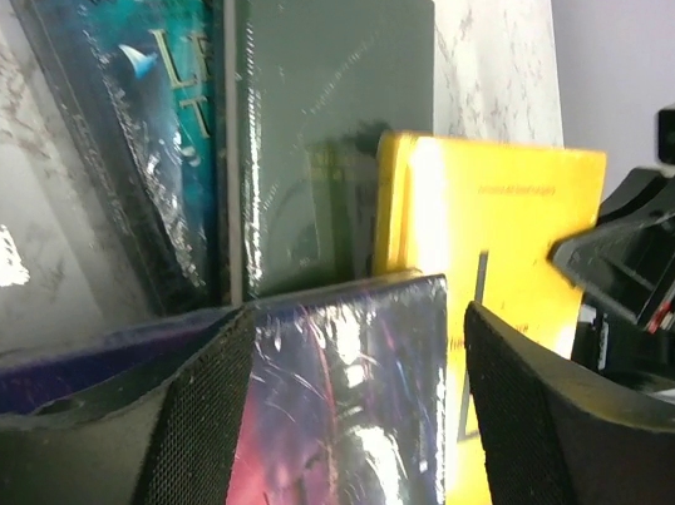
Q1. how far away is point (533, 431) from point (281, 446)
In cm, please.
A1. 9.7

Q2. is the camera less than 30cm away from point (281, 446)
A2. yes

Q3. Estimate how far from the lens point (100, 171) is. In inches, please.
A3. 6.5

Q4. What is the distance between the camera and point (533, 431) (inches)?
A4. 3.4

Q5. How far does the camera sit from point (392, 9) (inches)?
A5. 9.8

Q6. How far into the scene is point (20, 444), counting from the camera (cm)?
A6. 5.1

